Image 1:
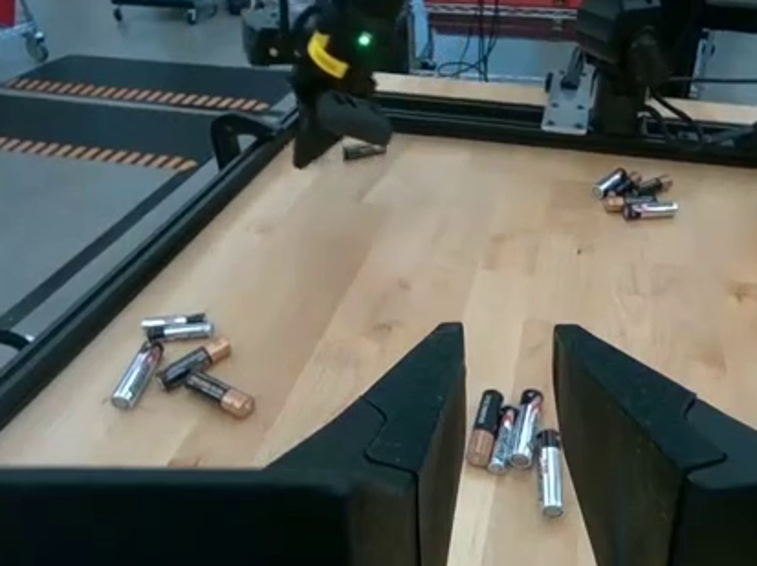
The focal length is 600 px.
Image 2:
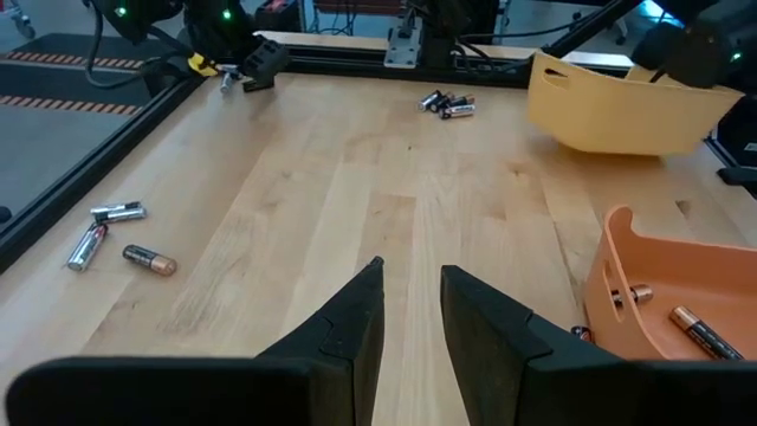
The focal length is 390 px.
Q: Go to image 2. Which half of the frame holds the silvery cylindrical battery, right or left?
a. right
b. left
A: b
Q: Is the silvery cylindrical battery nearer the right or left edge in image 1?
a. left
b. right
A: a
